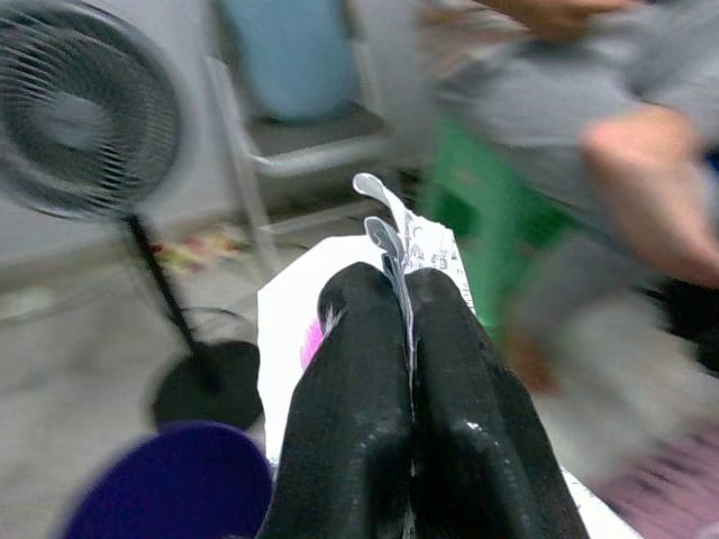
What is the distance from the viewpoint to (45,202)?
60.2 centimetres

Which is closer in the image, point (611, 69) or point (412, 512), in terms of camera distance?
point (412, 512)

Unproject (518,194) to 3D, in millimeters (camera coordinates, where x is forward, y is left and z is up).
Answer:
(829, -289, 128)

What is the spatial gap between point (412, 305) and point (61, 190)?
0.68 meters

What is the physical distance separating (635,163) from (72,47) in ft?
2.22

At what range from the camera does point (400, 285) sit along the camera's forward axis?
0.09 metres

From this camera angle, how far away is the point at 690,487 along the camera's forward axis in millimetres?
367

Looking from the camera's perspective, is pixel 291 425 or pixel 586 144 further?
pixel 586 144

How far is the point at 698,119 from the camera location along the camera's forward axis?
545 mm

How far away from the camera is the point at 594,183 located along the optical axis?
0.57 meters

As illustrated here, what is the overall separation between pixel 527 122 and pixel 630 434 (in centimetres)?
62.4

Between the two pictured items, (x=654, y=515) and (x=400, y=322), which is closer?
(x=400, y=322)

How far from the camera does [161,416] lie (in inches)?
37.52

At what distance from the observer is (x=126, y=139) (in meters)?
0.61

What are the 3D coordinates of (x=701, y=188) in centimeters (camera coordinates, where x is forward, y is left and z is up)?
(52.6, -39.3, 8.9)

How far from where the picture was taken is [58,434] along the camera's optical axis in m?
0.96

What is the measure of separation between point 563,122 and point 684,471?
455 mm

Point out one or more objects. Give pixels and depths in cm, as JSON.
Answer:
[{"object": "white wrapper", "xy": [389, 238], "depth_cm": 10.9}]
